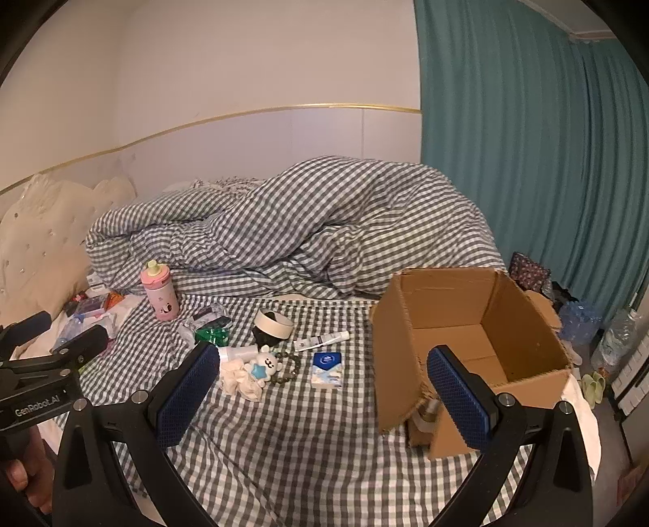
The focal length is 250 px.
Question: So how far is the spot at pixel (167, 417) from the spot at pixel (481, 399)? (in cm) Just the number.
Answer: 11

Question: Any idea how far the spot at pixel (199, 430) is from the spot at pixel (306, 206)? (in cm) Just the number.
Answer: 50

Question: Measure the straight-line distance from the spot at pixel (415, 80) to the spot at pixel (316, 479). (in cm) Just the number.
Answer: 163

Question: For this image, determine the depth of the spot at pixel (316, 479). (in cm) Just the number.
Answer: 26

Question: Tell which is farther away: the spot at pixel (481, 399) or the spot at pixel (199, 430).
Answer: spot at pixel (199, 430)

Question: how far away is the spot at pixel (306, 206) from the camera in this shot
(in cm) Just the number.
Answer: 56

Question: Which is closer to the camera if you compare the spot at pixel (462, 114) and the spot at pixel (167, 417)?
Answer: spot at pixel (167, 417)

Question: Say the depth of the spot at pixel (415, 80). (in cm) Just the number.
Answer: 102

